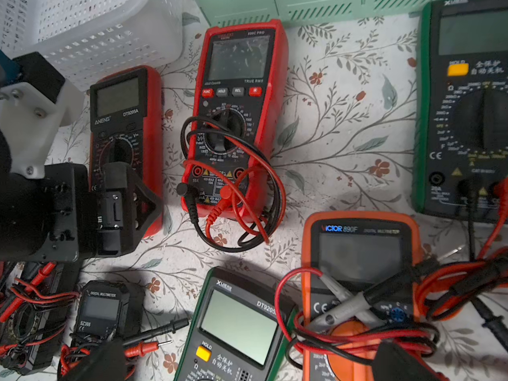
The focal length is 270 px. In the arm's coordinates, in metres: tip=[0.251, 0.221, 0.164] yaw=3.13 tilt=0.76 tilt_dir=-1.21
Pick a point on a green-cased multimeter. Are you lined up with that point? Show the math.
Green-cased multimeter: pixel (232, 363)
Going straight down, the gripper lands at: (305, 311)
Offset right in the image ≈ -0.065 m
Offset up in the image ≈ -0.044 m
Image right, in the arm's axes = (cos(yaw), sin(yaw)) = (cos(3.13), sin(3.13)) = (-1.000, 0.012)
Image up, in the arm's axes = (-sin(yaw), cos(yaw)) = (-0.012, -1.000)
Move = offset right · image right + offset up · image up = -0.065 · (-1.000, 0.012) + (-0.044) · (-0.012, -1.000) = (0.066, 0.043) m
Goal = tip + move = (0.251, 0.221) + (0.066, 0.043) = (0.317, 0.264) m
Distance to move = √(0.066² + 0.043²) = 0.079 m
Lined up (within 0.02 m)? 0.079 ≥ 0.02, so no
